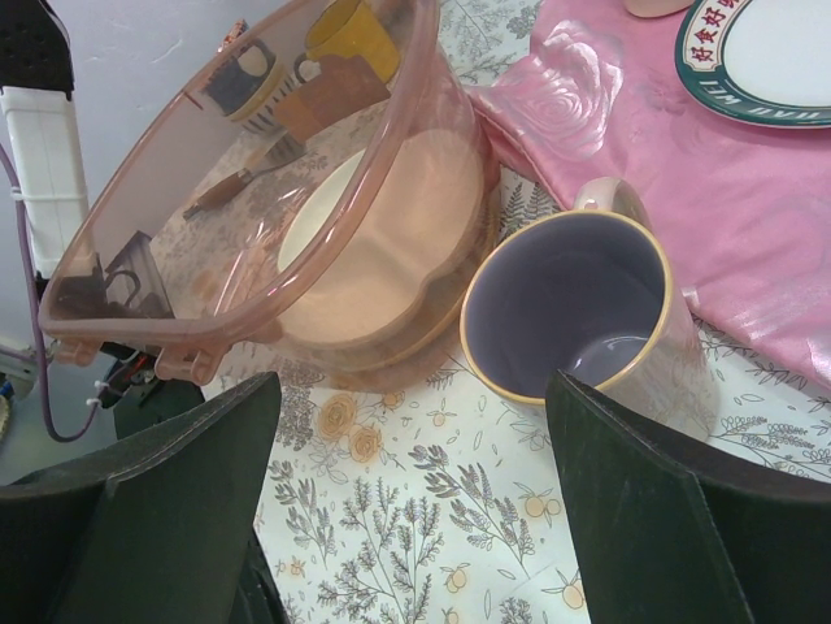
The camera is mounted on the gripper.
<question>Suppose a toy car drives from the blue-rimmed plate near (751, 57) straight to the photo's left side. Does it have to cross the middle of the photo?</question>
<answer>yes</answer>
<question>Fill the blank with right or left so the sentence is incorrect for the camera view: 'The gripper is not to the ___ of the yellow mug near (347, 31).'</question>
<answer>right</answer>
